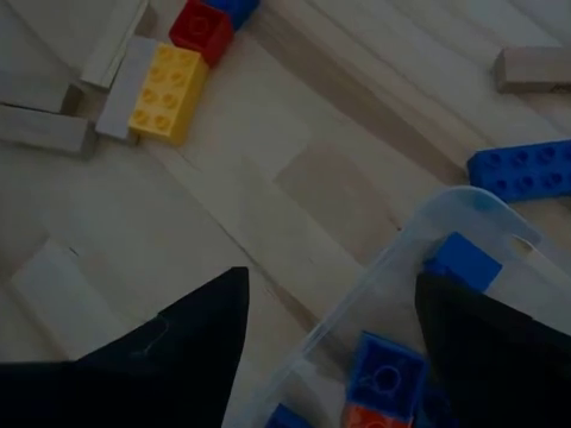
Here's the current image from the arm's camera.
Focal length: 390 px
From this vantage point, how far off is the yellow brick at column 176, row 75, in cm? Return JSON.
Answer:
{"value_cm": 26.1}
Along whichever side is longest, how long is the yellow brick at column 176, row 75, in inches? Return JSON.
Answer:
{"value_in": 2.5}
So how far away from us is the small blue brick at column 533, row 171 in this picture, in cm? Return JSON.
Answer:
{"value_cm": 23.1}
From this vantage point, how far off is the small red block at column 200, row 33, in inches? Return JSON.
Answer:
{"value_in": 10.4}
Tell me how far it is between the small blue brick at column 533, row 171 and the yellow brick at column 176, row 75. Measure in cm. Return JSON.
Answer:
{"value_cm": 23.7}
